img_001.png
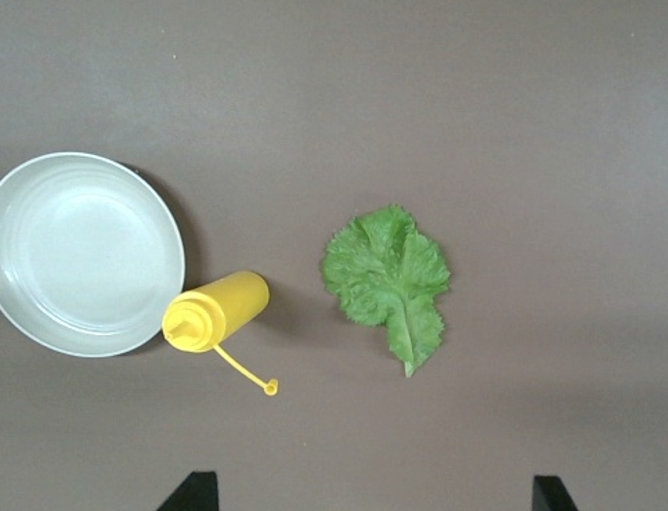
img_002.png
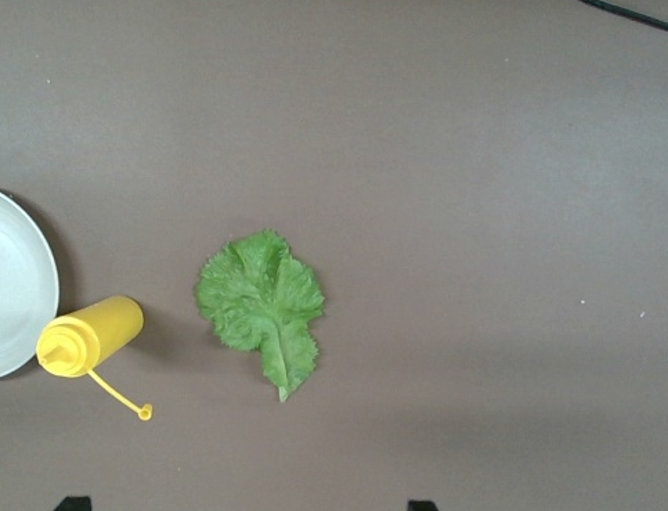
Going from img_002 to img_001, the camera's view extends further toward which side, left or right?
Left.
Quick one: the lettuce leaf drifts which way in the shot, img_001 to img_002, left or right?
Left.
